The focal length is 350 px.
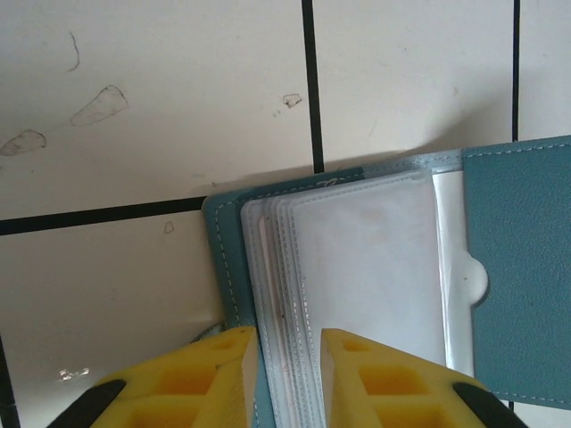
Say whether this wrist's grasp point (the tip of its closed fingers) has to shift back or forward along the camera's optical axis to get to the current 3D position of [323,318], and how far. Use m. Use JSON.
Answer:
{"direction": "forward", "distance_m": 0.021}

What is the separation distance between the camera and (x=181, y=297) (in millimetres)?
109

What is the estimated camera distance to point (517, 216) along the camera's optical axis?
0.410 feet

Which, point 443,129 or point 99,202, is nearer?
point 99,202

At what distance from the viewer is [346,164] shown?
0.414ft

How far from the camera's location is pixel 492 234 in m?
0.130

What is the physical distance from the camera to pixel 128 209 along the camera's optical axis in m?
0.101

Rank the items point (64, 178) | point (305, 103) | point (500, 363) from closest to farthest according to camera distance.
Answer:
point (64, 178), point (305, 103), point (500, 363)

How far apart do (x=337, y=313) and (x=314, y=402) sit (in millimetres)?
33

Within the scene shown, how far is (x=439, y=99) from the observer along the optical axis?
139 mm

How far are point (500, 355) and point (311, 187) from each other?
10.4cm

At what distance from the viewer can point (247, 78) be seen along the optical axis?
0.360 feet

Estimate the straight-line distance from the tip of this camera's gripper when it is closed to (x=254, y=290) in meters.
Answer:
0.022

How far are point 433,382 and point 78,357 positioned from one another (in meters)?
0.094

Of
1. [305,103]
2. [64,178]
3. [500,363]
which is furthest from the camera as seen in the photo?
[500,363]

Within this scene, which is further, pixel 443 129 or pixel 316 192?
pixel 443 129

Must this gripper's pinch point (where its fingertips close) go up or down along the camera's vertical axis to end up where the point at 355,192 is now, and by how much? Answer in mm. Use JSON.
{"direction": "up", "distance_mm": 42}

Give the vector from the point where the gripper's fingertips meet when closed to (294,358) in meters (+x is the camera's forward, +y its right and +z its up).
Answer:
(0.022, 0.002, -0.012)

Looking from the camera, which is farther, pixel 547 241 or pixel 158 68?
pixel 547 241

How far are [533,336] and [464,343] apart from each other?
0.080 feet

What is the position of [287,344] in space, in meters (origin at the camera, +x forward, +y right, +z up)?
(0.114, 0.001, -0.042)

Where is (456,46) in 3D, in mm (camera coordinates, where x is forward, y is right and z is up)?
(139, 69, 67)

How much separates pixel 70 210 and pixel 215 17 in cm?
7.0

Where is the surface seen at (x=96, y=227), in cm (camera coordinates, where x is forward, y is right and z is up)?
(9.8, -5.3, -0.3)

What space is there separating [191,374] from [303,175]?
72 millimetres

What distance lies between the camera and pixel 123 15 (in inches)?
3.74

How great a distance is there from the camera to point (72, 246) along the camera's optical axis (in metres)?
0.097
